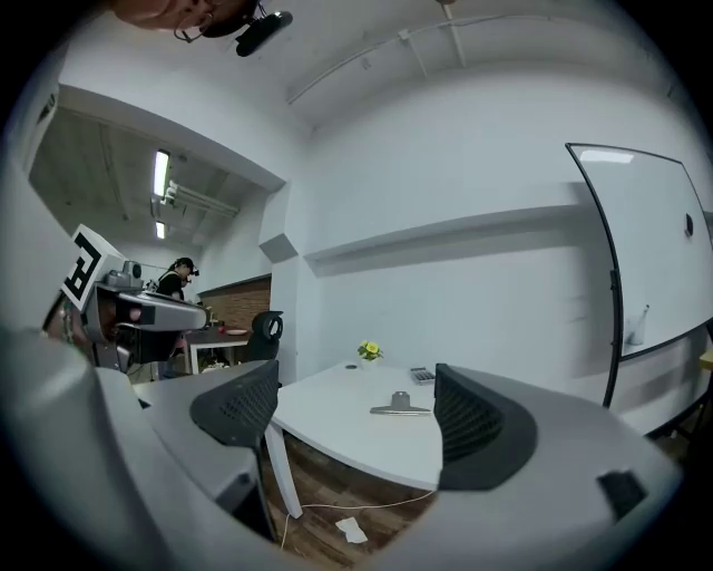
Guess how far the clip is from the lens.
Answer:
17.2 inches
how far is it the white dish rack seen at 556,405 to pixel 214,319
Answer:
This image doesn't seem to have a white dish rack in it.
How far away does pixel 241,312 sit from the point where this was shot?
Answer:
87.1 inches
camera to the small yellow plant distance pls
Answer:
30.3 inches
